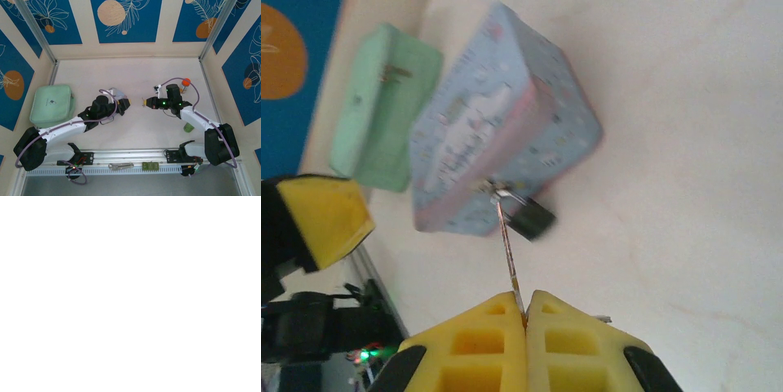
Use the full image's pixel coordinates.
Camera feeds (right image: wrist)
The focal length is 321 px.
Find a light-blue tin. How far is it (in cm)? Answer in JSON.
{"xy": [498, 122], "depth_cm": 22.3}
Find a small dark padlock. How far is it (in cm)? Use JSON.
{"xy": [532, 219], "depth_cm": 25.9}
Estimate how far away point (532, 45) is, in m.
0.241
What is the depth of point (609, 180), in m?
0.233
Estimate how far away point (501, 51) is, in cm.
23.7
